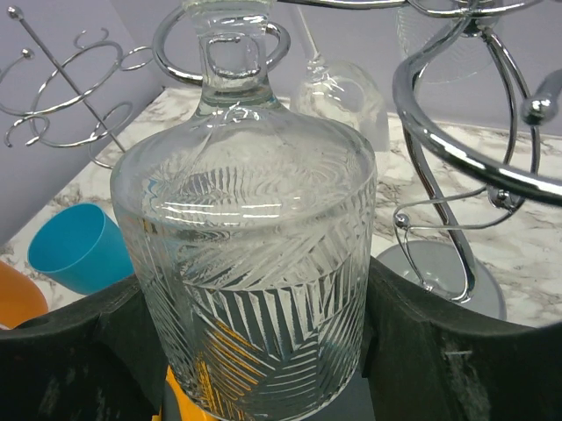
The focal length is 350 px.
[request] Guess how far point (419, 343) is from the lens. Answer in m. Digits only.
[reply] 0.076
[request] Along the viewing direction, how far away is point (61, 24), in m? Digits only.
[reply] 0.651
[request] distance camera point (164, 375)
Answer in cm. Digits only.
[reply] 11.9
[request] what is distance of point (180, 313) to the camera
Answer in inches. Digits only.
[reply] 3.2
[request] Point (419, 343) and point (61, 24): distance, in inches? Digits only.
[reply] 32.7
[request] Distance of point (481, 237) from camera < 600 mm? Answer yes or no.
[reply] Yes
